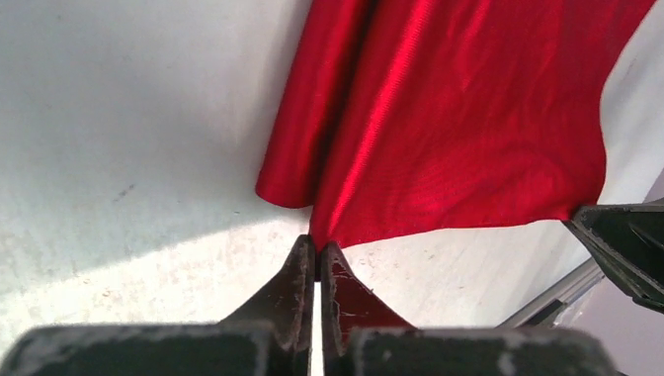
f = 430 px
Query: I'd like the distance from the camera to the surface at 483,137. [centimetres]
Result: I'd estimate 21.8cm.
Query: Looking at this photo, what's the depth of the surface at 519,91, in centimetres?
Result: It's roughly 22.0cm from the lens.
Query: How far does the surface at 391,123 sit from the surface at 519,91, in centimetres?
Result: roughly 9.7cm
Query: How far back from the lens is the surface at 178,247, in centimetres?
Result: Close to 13.3cm.
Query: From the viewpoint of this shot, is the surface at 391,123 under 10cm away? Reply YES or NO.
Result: NO
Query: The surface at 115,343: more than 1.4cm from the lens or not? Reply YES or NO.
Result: YES
